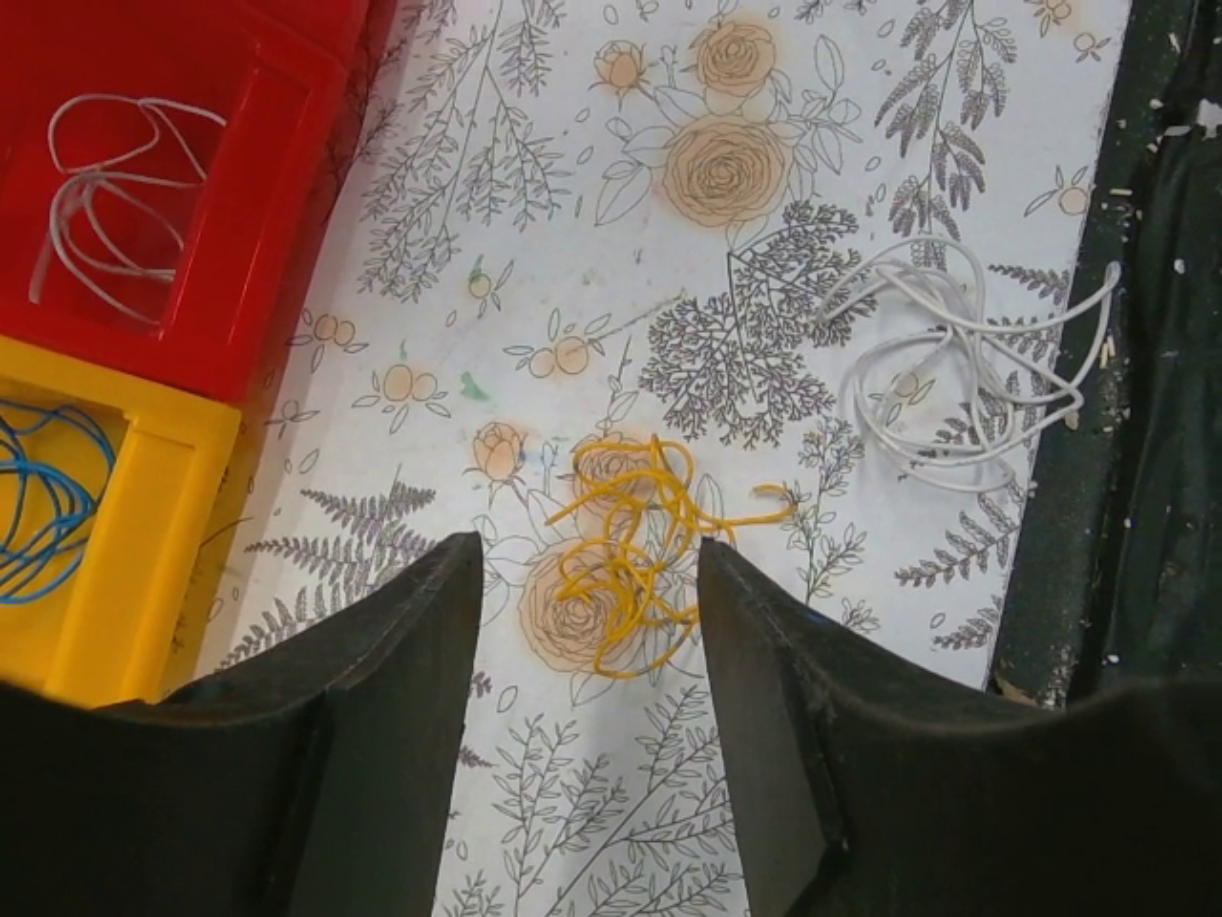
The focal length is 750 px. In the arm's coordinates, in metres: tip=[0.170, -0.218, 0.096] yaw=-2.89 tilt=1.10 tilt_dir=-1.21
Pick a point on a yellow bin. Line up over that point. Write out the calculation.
Yellow bin: at (86, 644)
Where the gripper would land: (647, 580)
Offset right in the picture ≈ -0.158 m
Offset up in the picture ≈ -0.020 m
Picture right, in the arm's axes = (cos(yaw), sin(yaw)) = (cos(-2.89), sin(-2.89)) = (-0.969, -0.249)
Picture up, in the arm's axes = (-sin(yaw), cos(yaw)) = (0.249, -0.969)
Move = offset right * picture right + offset up * picture up = -0.158 * (-0.969, -0.249) + (-0.020) * (0.249, -0.969) = (0.148, 0.059) m
Target = tip + move = (0.170, -0.218) + (0.148, 0.059) = (0.318, -0.159) m
Length of the move = sqrt(0.148^2 + 0.059^2) = 0.159 m
Lined up before the move (within 0.02 m)? 0.159 >= 0.02, so no
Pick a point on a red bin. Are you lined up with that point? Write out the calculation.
Red bin: at (256, 62)
Where the gripper would land: (647, 580)
Offset right in the picture ≈ -0.115 m
Offset up in the picture ≈ 0.159 m
Picture right, in the arm's axes = (cos(yaw), sin(yaw)) = (cos(-2.89), sin(-2.89)) = (-0.969, -0.249)
Picture up, in the arm's axes = (-sin(yaw), cos(yaw)) = (0.249, -0.969)
Move = offset right * picture right + offset up * picture up = -0.115 * (-0.969, -0.249) + 0.159 * (0.249, -0.969) = (0.151, -0.125) m
Target = tip + move = (0.170, -0.218) + (0.151, -0.125) = (0.321, -0.343) m
Length of the move = sqrt(0.151^2 + (-0.125)^2) = 0.196 m
Lined up (within 0.02 m)? 0.196 >= 0.02, so no
